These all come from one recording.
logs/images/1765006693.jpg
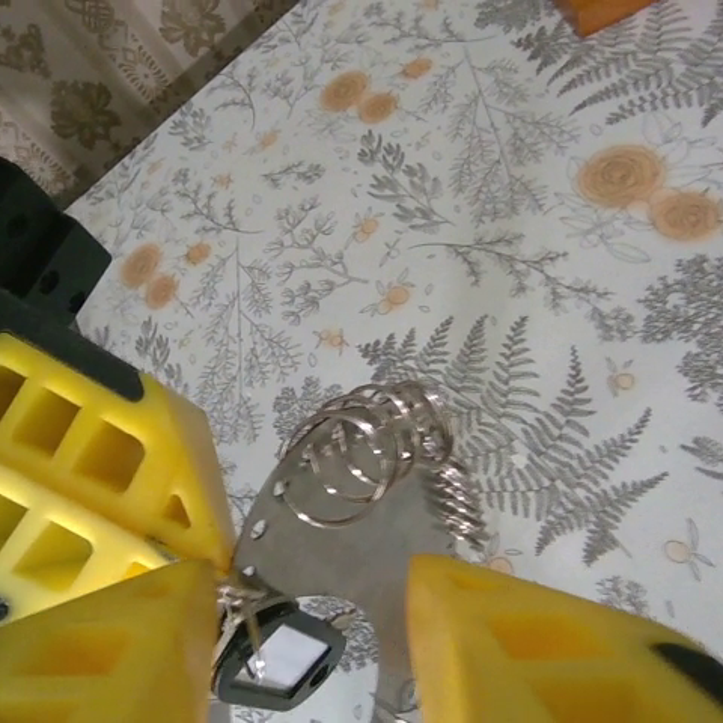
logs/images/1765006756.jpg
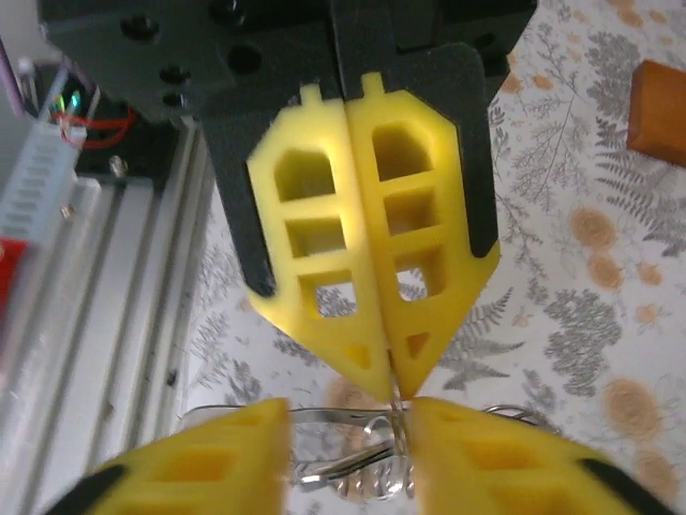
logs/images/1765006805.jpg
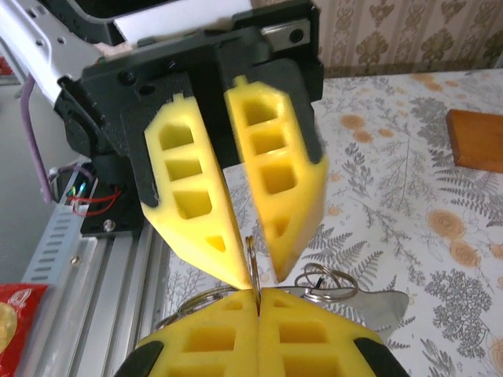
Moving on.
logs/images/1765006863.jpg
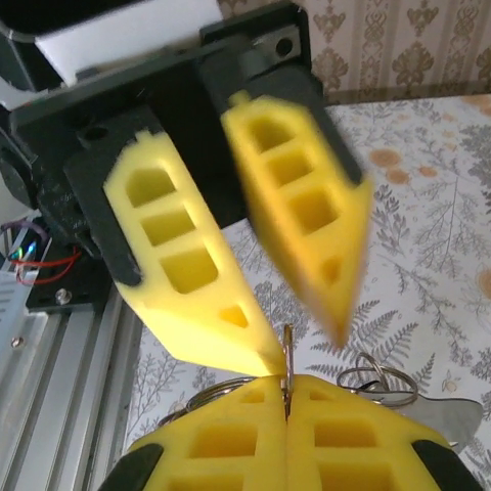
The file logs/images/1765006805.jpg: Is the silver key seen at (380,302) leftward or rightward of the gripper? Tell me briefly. Right, I think.
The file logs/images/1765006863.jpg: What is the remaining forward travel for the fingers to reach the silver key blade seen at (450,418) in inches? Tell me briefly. About 5in, forward only.
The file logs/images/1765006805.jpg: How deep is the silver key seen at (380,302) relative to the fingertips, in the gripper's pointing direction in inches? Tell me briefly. 6in or so.
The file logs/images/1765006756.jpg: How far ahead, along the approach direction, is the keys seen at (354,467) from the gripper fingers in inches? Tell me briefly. Something like 4in.
